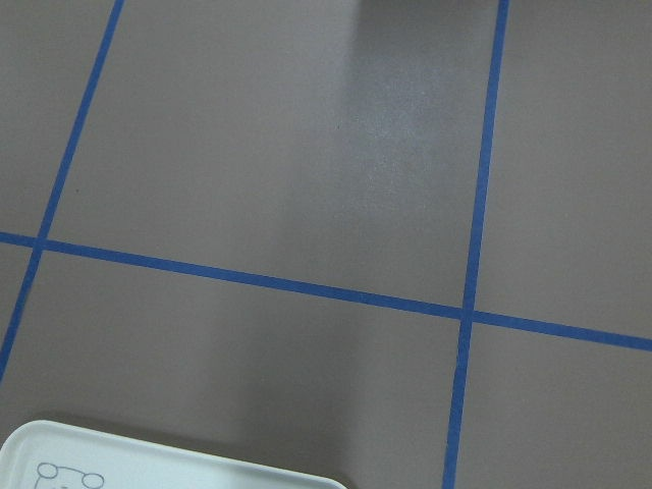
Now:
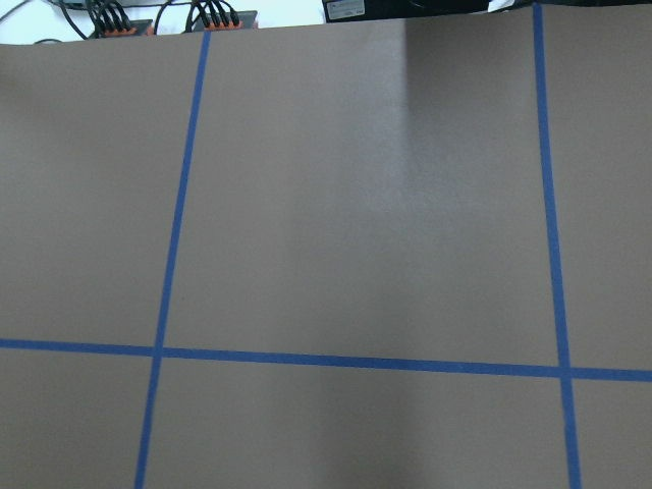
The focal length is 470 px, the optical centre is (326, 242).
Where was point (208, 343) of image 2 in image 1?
[97, 242]
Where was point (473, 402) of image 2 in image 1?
[369, 337]
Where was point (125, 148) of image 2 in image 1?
[38, 16]
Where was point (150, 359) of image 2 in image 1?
[29, 250]
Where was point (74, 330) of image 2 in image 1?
out of view
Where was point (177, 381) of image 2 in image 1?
[57, 277]
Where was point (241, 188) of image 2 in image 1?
[162, 80]
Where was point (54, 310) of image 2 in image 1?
out of view
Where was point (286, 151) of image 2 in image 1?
[218, 47]
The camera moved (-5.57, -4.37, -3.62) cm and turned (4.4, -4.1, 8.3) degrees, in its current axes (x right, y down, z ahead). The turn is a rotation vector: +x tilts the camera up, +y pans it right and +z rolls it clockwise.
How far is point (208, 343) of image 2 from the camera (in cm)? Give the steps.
In image 1: (97, 242)
Lens distortion: small
Without the rotation = (97, 242) rotated by (-4.4, 4.1, -8.3) degrees = (141, 307)
Shift in x = 141 − 208 = -67 px
Pixels from centre = 141 − 326 = -185 px
Depth = (focal length × move right − pixels from centre × move ahead) / shift = (470 × (-5.57) − (-185) × (-3.62)) / (-67) = (-2617.9 − 669.7) / (-67) = -3287.6 / (-67) = 49.1 cm
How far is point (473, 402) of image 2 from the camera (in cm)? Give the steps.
In image 1: (369, 337)
Lens distortion: small
Without the rotation = (369, 337) rotated by (-4.4, 4.1, -8.3) degrees = (421, 366)
Shift in x = 421 − 473 = -52 px
Pixels from centre = 421 − 326 = 95 px
Depth = (focal length × move right − pixels from centre × move ahead) / shift = (470 × (-5.57) − 95 × (-3.62)) / (-52) = (-2617.9 − (-343.9)) / (-52) = -2274 / (-52) = 43.7 cm
